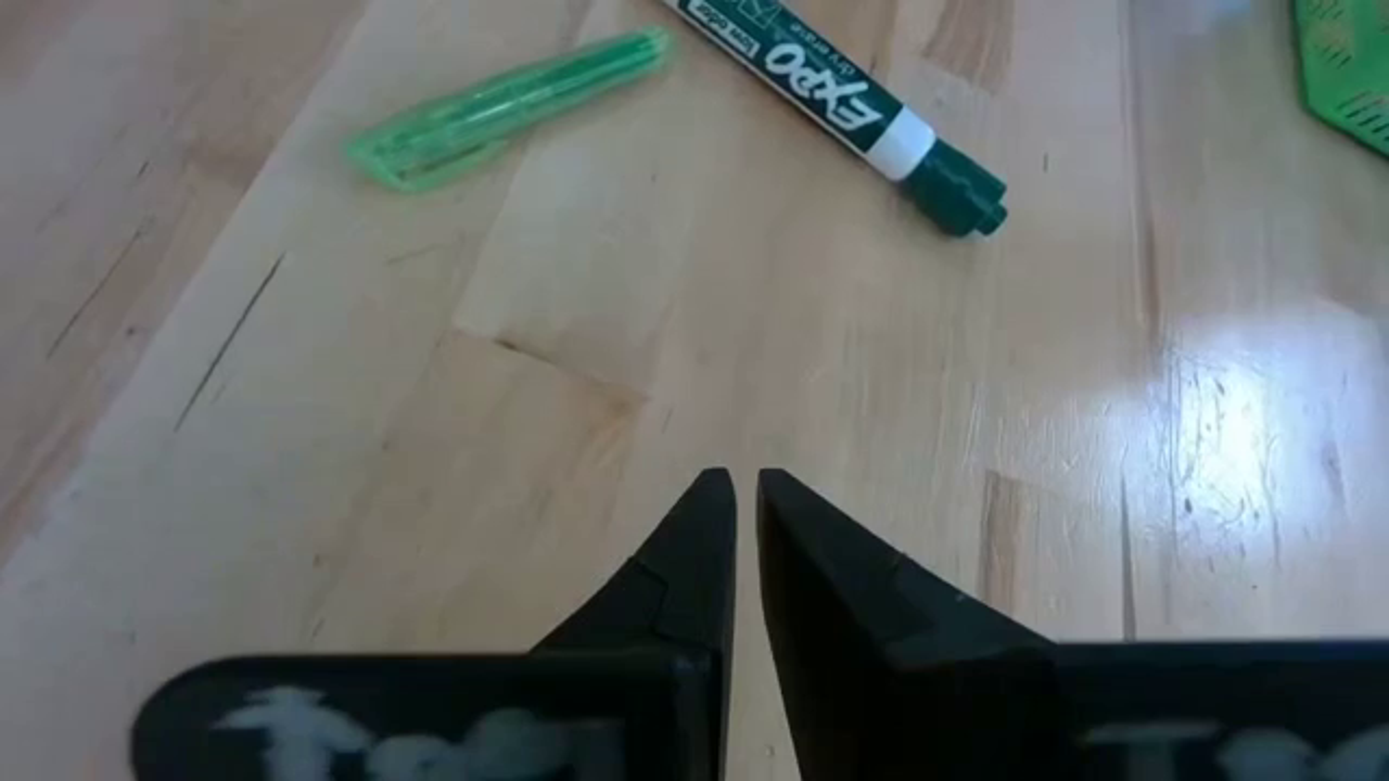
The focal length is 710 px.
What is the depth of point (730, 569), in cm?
7.4
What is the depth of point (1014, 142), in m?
0.221
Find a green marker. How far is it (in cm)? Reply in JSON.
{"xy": [773, 40], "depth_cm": 18.1}
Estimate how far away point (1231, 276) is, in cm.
23.4
